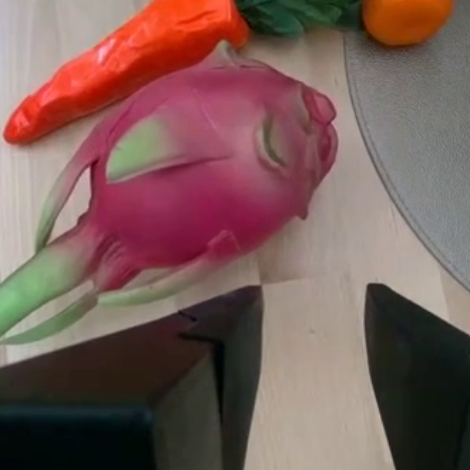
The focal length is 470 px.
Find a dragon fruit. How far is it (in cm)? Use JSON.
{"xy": [208, 155], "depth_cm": 16.1}
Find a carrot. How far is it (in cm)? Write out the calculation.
Location: (170, 36)
Edge pixels: (26, 97), (234, 3)
Size in the image = sqrt((234 - 26)^2 + (97 - 3)^2) = 228 px
Real size: about 12.0 cm
Distance = focal length * real size / size in the image = 470 * 12.0 / 228 = 24.7 cm
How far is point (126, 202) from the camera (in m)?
0.17
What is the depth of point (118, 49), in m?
0.24
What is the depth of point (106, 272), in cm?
18.5
